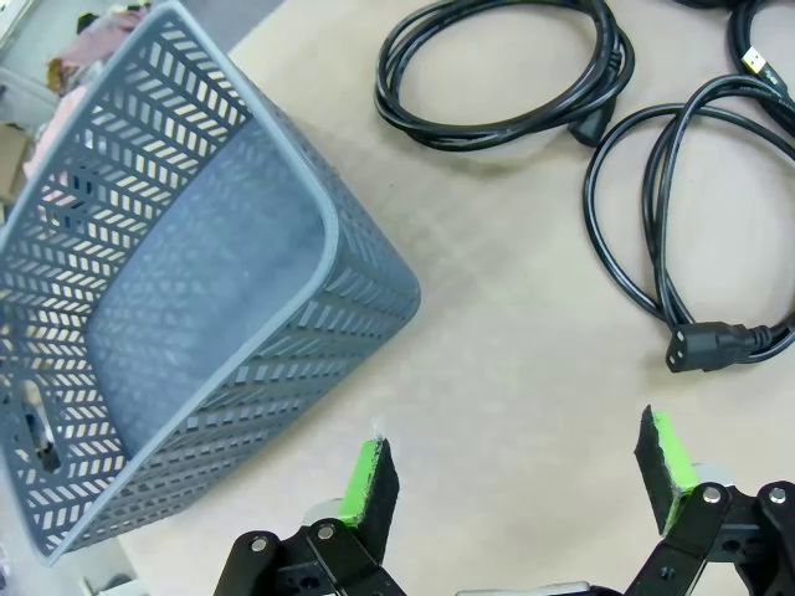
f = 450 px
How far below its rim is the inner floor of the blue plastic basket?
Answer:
12 centimeters
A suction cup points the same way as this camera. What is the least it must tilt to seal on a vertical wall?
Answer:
70°
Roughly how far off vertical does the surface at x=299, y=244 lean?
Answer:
89°
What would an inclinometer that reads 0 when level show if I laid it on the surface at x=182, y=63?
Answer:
85°
